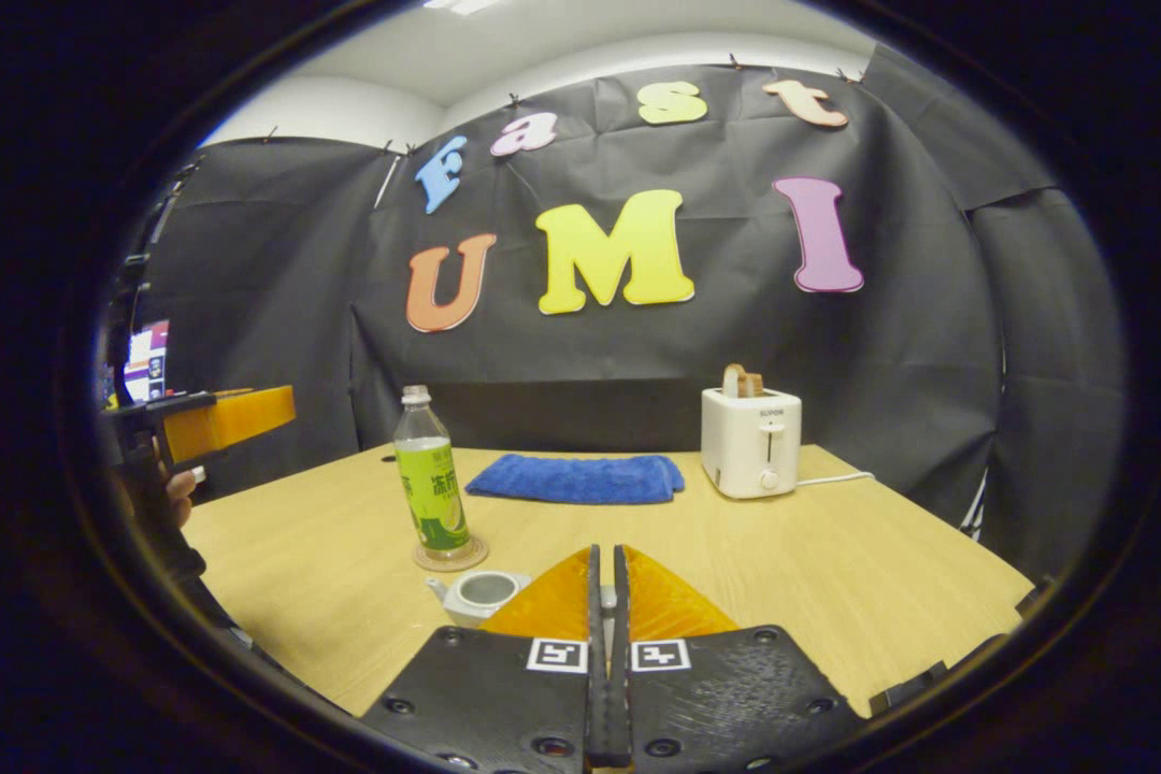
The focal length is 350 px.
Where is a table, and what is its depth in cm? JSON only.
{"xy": [833, 581], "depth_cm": 25.0}
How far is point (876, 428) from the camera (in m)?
0.62
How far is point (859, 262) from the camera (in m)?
0.53
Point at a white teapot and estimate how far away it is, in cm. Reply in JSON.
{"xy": [478, 595], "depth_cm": 22.8}
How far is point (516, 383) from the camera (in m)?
0.87
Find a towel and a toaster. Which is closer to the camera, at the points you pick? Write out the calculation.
Towel: at (577, 478), depth ≈ 61.5 cm
Toaster: at (750, 441), depth ≈ 47.4 cm
Depths: 47.4 < 61.5
Answer: toaster
